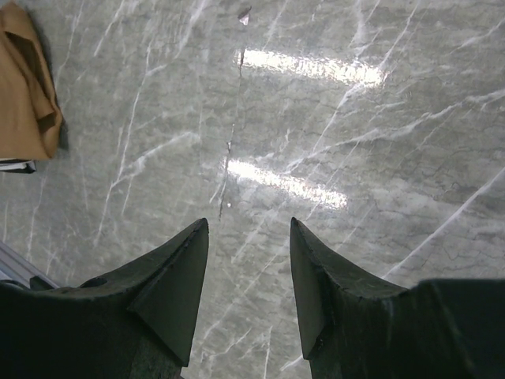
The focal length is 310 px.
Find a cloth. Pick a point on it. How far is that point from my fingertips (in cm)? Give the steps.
Where the fingertips would meet: at (247, 226), depth ≈ 14.9 cm
Cloth: at (30, 114), depth ≈ 36.9 cm
Ahead = object depth - fingertip depth = 36.9 - 14.9 = 22.0 cm
Right of the fingertips ≈ -27.0 cm
Down from the fingertips ≈ -10.7 cm
Straight-line distance = √(ahead² + right² + down²) = √(22.0² + (-27.0)² + (-10.7)²) = 36.4 cm
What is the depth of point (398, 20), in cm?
19.5
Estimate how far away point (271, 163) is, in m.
0.262
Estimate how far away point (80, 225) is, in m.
0.432
